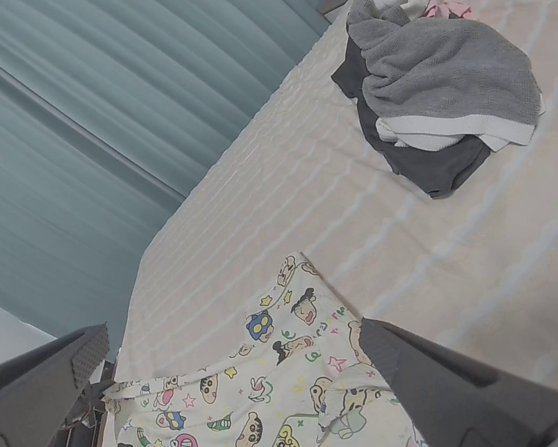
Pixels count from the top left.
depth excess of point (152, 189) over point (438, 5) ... 1.04 m
